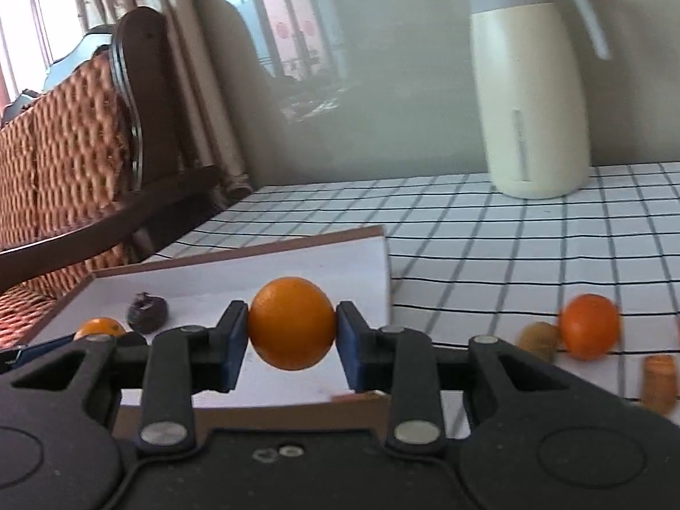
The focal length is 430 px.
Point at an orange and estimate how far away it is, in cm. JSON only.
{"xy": [291, 316], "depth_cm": 12.3}
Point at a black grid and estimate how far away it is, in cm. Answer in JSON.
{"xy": [653, 237], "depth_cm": 28.7}
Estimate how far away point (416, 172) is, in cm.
65.7
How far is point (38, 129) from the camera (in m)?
0.982
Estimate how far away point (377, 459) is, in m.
0.052
